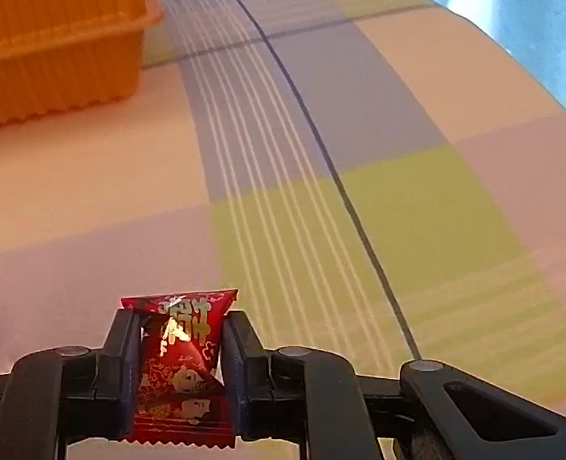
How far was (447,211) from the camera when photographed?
316mm

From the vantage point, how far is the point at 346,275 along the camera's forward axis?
291 mm

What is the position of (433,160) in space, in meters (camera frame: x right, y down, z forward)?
(0.090, -0.039, 0.346)

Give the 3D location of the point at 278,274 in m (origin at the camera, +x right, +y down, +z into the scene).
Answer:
(-0.002, 0.022, 0.295)

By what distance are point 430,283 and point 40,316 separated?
19.2cm

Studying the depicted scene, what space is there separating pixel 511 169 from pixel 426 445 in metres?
0.287

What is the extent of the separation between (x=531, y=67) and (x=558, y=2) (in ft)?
0.433

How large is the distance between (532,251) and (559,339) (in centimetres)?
5.4

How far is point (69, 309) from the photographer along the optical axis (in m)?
0.285

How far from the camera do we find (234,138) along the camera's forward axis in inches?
14.90

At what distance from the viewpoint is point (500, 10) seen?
927 millimetres

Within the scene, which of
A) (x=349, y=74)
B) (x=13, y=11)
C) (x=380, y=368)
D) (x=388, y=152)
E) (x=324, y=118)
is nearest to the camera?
(x=380, y=368)

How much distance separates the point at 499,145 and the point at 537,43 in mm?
710

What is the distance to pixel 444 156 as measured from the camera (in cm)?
35.0

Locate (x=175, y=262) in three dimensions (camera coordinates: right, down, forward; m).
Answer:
(-0.055, 0.017, 0.304)

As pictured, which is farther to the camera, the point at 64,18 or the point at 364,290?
the point at 64,18

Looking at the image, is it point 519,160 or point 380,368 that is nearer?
point 380,368

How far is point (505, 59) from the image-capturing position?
0.423 meters

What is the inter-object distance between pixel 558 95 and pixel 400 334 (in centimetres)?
89.1

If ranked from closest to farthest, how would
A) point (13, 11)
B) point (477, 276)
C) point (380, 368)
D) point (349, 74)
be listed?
point (380, 368)
point (477, 276)
point (349, 74)
point (13, 11)

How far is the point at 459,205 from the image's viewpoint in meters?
0.319

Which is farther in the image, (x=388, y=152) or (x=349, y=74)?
(x=349, y=74)

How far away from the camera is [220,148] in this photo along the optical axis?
372 mm
